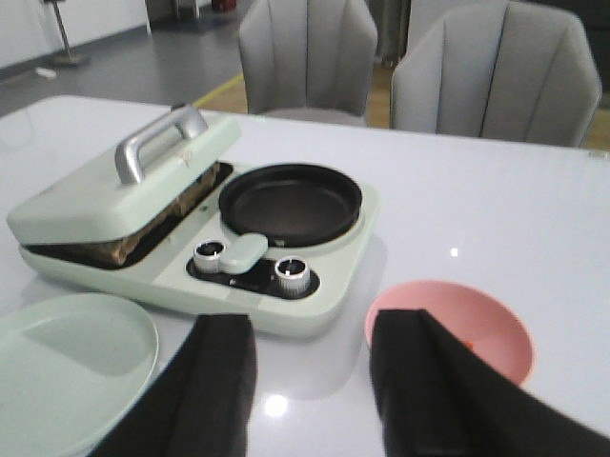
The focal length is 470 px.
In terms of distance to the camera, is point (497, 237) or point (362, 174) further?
point (362, 174)

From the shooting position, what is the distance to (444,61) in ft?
4.003

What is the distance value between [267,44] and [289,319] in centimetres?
145.9

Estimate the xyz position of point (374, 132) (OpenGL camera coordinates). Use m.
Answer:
(0.133, 0.158, -0.874)

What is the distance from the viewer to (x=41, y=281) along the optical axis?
538mm

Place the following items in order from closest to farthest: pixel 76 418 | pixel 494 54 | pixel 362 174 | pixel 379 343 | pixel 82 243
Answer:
pixel 379 343
pixel 76 418
pixel 82 243
pixel 362 174
pixel 494 54

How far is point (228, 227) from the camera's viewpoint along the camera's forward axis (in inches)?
20.25

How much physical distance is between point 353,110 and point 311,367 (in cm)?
141.8

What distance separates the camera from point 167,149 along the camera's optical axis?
510 millimetres

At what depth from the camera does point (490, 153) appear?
793mm

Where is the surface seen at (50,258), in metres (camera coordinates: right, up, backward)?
(-0.255, -0.042, -0.480)

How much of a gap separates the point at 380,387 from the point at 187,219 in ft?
1.489

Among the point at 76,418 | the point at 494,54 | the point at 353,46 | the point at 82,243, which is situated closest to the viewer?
the point at 76,418

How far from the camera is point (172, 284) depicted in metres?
0.440

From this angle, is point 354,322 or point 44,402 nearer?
point 44,402

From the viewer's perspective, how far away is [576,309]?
0.487m

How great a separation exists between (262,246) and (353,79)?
1361mm

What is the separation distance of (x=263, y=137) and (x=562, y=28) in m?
0.781

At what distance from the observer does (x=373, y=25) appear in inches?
62.88

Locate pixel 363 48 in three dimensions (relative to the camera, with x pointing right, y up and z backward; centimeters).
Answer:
(20.7, 57.5, -159.8)

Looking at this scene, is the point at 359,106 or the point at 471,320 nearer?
the point at 471,320

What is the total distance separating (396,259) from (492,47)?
2.909 ft

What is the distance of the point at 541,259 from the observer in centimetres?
55.6
